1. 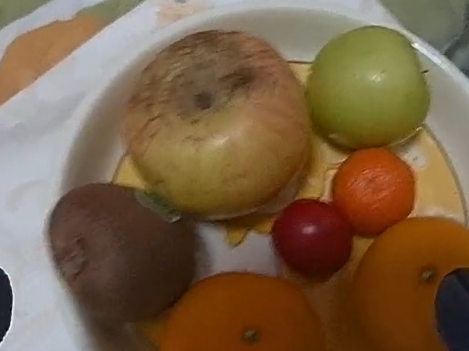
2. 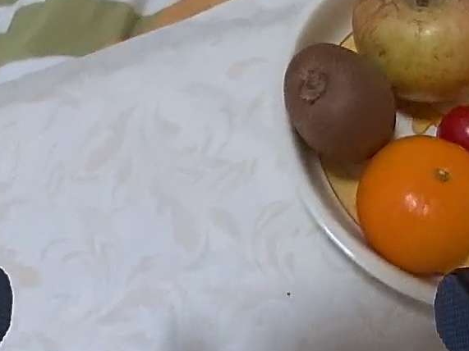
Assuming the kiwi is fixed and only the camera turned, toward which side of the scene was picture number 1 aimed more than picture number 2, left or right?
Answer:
right
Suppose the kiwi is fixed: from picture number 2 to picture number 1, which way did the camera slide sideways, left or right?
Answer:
right
